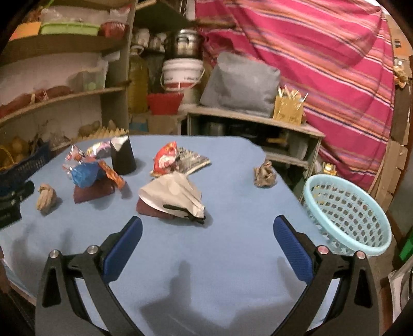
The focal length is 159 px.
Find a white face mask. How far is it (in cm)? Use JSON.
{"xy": [175, 197], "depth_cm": 19.6}
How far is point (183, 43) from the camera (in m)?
0.787
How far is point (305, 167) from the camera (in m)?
0.767
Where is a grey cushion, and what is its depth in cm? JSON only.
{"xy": [242, 83], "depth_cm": 76.1}
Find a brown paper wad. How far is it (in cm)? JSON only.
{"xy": [265, 173], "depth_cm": 28.2}
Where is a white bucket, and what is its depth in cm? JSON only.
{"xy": [182, 73], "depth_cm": 89.6}
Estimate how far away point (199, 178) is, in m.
0.319
